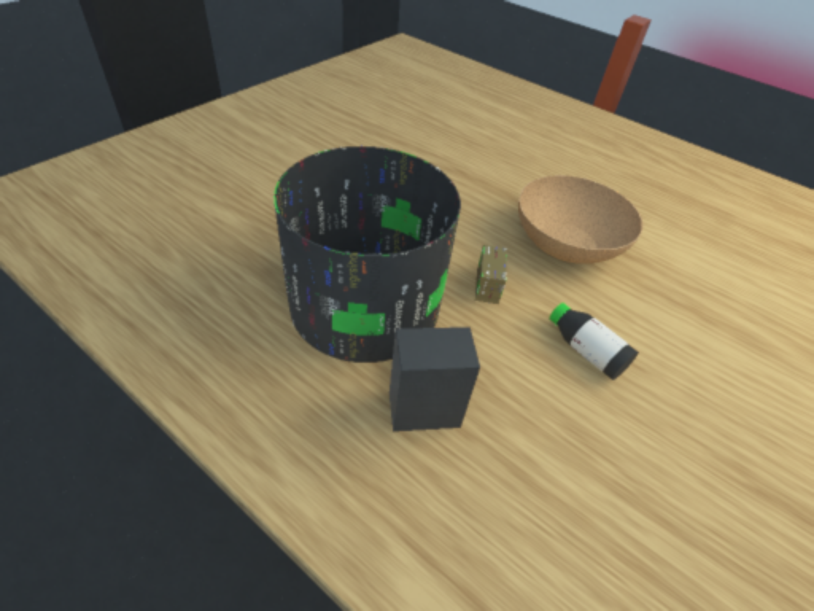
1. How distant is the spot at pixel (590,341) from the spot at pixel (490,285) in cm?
15 centimeters.
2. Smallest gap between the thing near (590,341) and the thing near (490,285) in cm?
7 centimeters.
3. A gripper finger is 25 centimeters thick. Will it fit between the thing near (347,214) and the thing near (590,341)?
No.
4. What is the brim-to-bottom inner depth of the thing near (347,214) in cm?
18 centimeters.
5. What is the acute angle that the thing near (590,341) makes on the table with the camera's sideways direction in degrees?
51°.
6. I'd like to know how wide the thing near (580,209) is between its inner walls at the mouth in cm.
19 centimeters.
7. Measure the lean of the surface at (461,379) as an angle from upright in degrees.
0°.
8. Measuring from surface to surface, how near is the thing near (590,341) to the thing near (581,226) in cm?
8 centimeters.
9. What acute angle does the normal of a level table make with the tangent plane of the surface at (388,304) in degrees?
0°.
